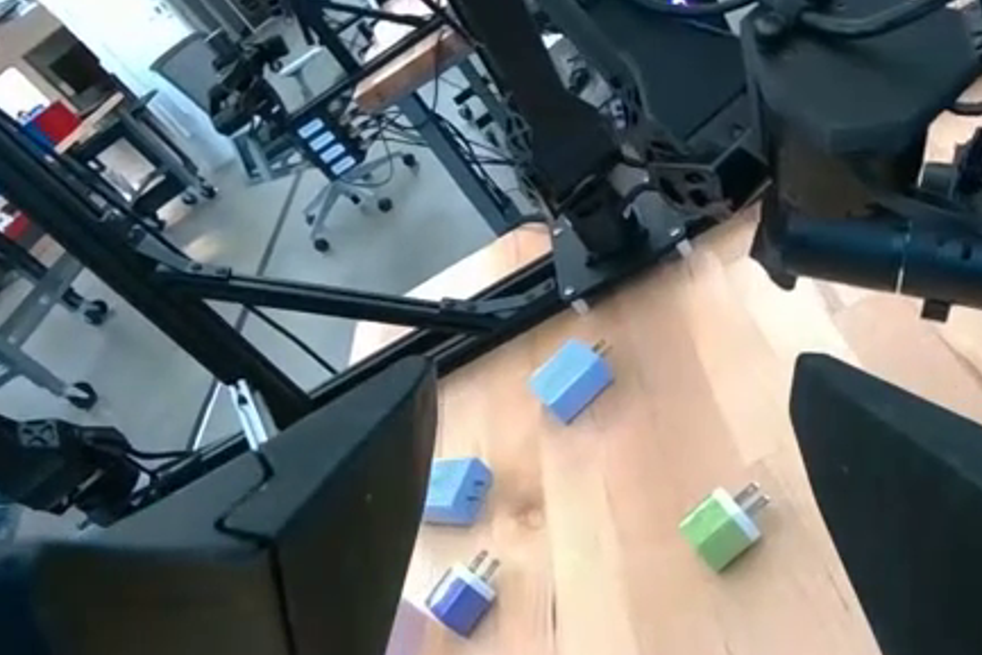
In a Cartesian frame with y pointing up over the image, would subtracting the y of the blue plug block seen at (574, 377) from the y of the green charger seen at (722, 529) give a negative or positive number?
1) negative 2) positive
1
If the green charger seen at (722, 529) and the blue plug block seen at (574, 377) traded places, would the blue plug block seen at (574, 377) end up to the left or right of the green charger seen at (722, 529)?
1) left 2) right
2
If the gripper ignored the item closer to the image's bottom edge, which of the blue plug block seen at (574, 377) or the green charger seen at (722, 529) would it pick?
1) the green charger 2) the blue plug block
2
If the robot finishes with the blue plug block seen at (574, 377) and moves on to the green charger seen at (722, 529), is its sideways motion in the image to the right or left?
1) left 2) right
2
